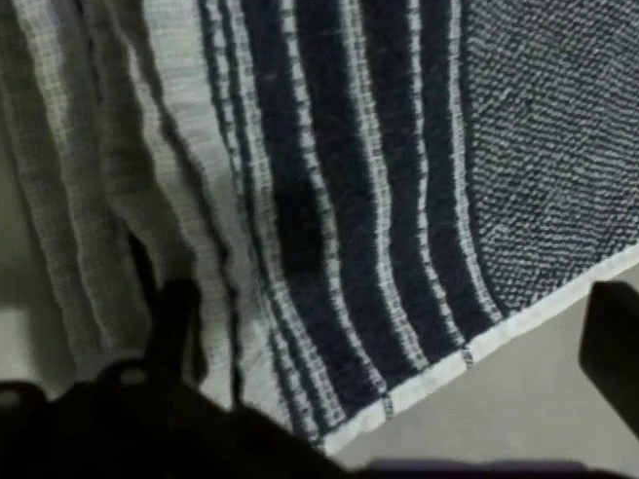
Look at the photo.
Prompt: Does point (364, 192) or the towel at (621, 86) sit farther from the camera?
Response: Farther: the towel at (621, 86)

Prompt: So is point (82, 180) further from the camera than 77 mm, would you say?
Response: Yes

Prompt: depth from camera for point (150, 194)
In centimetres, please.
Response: I'd say 15.8 cm.

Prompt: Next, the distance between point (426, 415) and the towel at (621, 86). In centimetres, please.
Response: roughly 14.2 cm

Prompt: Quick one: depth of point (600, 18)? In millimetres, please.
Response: About 257 mm.

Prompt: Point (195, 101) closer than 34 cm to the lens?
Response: Yes

